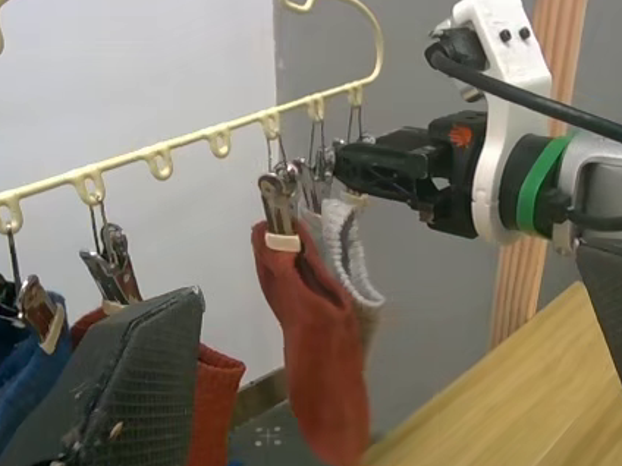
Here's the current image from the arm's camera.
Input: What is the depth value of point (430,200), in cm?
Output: 30.2 centimetres
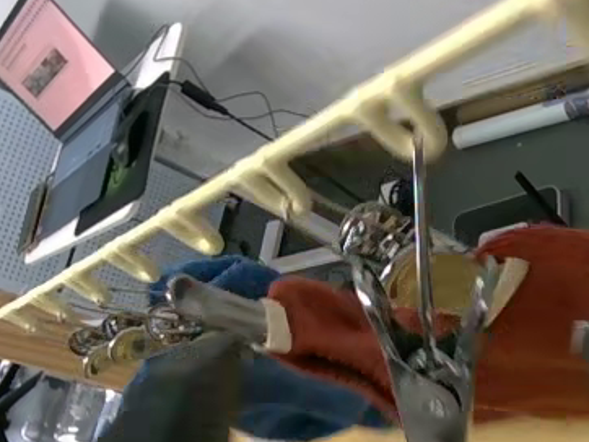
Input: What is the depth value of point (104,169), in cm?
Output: 118.7 centimetres
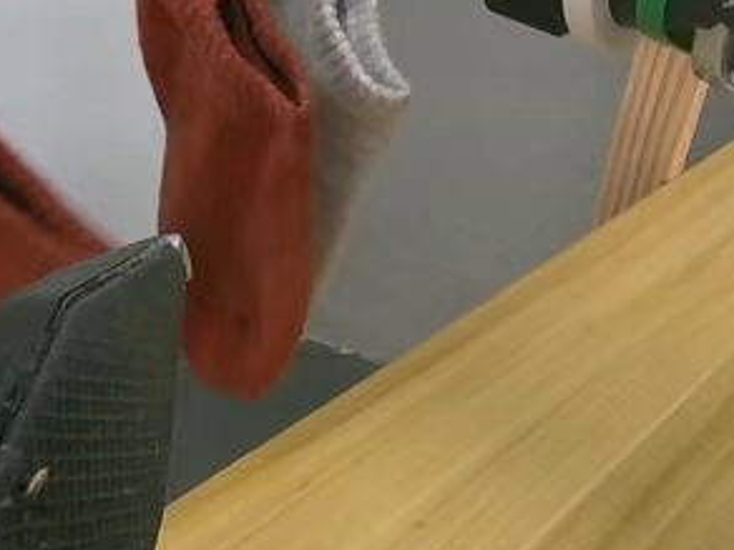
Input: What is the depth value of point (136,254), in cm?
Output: 10.1 centimetres
